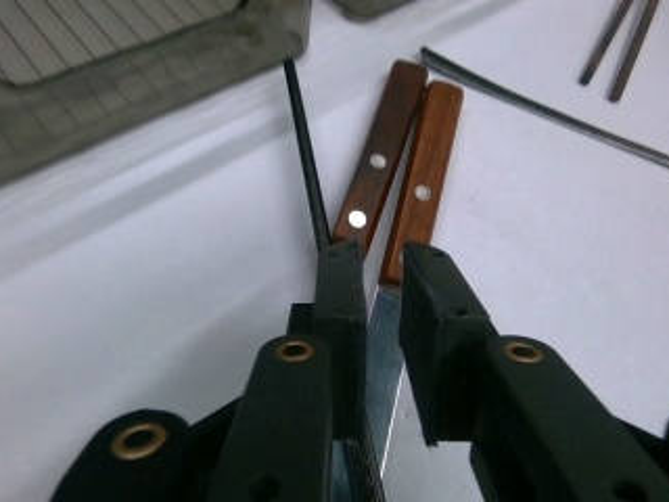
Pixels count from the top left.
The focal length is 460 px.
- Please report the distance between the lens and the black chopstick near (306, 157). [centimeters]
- 16.8 cm
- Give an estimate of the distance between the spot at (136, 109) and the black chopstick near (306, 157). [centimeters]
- 6.3 cm
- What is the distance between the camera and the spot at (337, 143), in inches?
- 7.1 in
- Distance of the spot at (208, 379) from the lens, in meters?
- 0.130 m
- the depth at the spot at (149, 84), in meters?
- 0.158 m
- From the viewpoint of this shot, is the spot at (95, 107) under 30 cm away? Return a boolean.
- True
